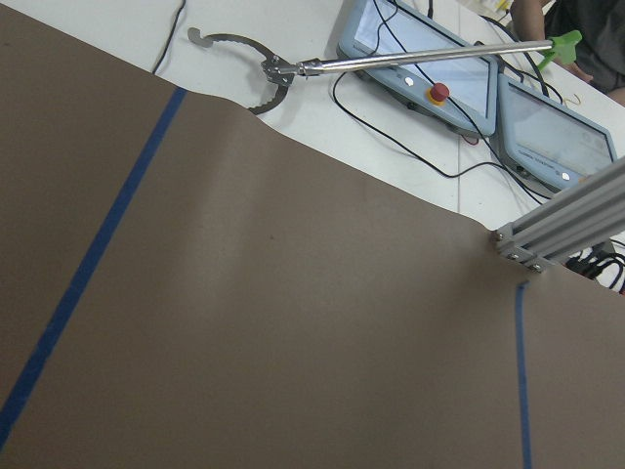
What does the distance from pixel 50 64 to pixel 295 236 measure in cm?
24.4

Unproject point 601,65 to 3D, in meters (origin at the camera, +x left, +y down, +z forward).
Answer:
(-0.845, -0.502, 1.325)

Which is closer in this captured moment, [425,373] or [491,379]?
[425,373]

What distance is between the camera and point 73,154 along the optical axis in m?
0.343

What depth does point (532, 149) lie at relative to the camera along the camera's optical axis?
0.782 meters

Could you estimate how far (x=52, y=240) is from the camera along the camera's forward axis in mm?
308

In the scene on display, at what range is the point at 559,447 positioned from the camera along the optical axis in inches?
16.30

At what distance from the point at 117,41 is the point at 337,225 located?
0.363 m

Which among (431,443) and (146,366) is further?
(431,443)

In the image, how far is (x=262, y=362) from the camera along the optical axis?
1.093 feet

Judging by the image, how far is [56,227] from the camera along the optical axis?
31.3 cm

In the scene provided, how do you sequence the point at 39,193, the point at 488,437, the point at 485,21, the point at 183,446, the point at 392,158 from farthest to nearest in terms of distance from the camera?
the point at 485,21 → the point at 392,158 → the point at 488,437 → the point at 39,193 → the point at 183,446

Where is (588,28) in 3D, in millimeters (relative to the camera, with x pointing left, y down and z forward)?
(-788, -596, 1291)

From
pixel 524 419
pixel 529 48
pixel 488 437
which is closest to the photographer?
pixel 488 437

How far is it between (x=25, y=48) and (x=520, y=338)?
51.8 cm

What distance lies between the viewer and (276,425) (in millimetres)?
317

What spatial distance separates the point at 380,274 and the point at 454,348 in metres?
0.096

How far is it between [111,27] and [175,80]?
0.099 metres

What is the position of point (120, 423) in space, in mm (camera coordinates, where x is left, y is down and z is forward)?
(118, 114, 278)

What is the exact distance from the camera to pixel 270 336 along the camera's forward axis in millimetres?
345

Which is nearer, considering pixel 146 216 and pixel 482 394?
pixel 146 216

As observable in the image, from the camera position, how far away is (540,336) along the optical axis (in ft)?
1.551

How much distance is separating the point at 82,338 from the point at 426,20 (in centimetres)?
77.2
